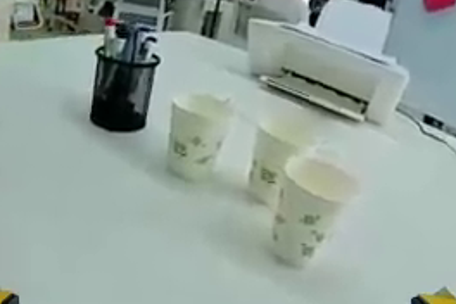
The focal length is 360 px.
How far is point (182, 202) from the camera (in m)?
0.37
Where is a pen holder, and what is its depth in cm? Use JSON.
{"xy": [121, 82], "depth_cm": 45.1}
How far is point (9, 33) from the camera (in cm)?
207.0
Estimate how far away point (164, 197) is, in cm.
37.0
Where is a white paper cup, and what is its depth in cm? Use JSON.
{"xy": [199, 116], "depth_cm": 37.4}
